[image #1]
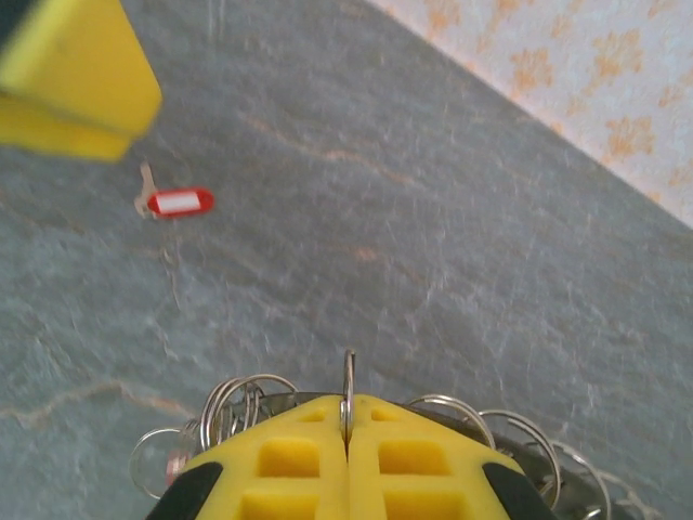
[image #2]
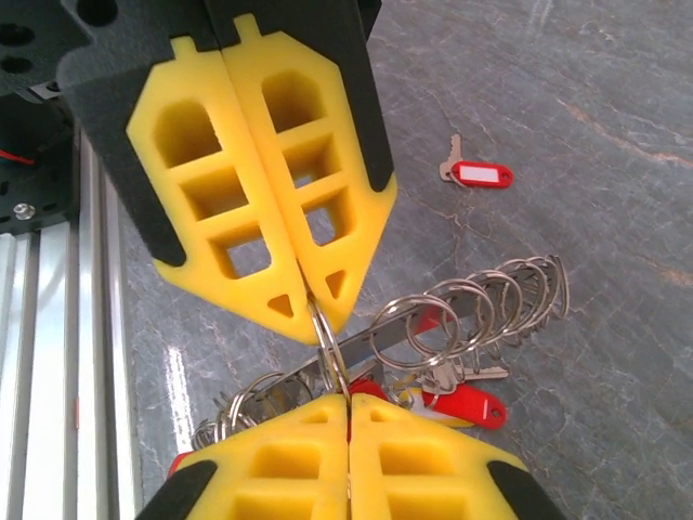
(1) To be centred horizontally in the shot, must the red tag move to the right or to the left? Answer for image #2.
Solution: Left.
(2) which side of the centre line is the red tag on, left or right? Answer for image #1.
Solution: Left.
